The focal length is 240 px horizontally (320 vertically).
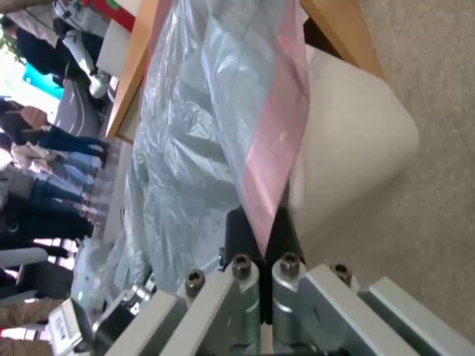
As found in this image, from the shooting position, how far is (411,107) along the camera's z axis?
17.69 inches

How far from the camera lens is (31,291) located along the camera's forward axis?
64.91 inches

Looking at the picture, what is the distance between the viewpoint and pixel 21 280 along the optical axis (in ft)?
5.32

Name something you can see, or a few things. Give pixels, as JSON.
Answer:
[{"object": "pink band", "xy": [277, 163]}]
